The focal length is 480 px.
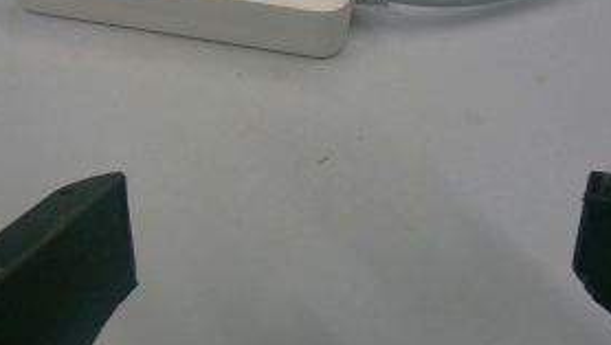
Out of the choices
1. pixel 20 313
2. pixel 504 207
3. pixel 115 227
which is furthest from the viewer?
pixel 504 207

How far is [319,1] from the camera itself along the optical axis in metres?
0.199

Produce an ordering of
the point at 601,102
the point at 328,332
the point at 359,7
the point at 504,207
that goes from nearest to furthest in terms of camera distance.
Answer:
the point at 328,332 → the point at 504,207 → the point at 601,102 → the point at 359,7

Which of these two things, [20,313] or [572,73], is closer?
[20,313]

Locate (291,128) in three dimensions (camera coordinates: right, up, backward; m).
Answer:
(-0.006, 0.018, -0.196)

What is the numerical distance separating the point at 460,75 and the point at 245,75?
9.8 cm

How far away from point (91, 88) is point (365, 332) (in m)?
0.150

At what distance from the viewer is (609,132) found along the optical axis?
200 millimetres

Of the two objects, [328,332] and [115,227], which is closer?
[115,227]

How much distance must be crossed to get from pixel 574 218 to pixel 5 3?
274mm

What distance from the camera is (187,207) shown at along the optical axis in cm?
17.5

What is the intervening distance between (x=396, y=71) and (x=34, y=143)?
0.155 metres

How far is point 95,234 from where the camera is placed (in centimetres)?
7.8

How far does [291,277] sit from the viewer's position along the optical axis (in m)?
0.162

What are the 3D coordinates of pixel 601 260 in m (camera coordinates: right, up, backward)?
(0.055, -0.016, -0.088)

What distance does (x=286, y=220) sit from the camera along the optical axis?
0.569 feet

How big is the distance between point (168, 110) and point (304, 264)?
8.8 cm

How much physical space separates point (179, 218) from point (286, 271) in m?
0.043

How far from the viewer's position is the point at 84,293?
7.6cm

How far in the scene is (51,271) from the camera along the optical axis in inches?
2.66

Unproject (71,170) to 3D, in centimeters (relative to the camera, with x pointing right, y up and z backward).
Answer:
(-8.9, 0.1, -18.2)

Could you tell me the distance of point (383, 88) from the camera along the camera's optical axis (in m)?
0.210
